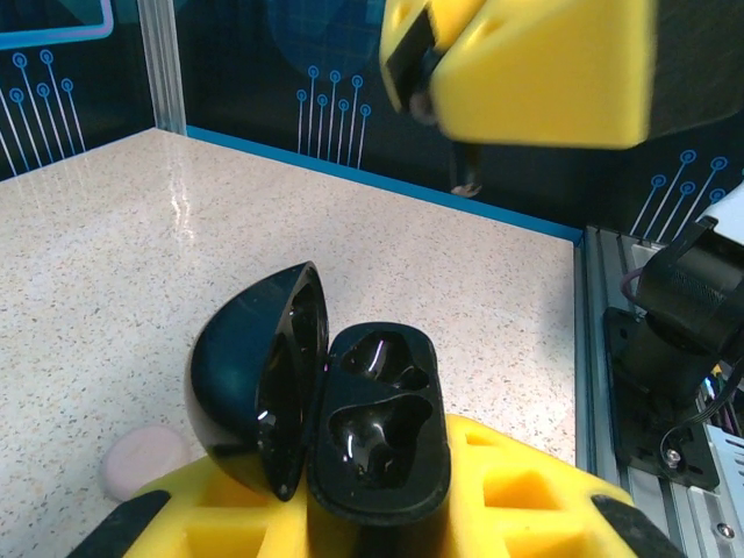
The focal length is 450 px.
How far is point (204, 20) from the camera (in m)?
0.714
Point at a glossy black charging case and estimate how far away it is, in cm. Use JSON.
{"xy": [274, 400], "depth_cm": 6.1}
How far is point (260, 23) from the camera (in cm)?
68.7
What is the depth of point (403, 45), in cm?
9.8
